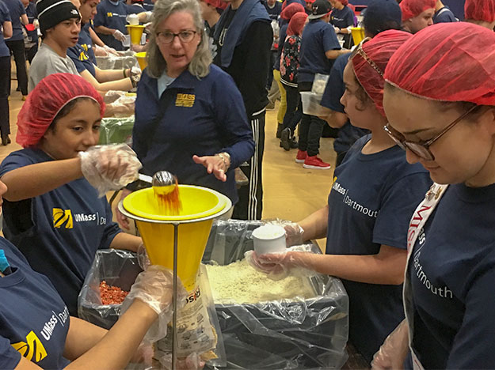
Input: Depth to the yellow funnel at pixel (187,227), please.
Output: approximately 1.257 m
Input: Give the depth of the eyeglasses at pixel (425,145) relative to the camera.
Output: approximately 1.122 m
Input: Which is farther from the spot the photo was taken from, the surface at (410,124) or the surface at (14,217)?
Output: the surface at (14,217)
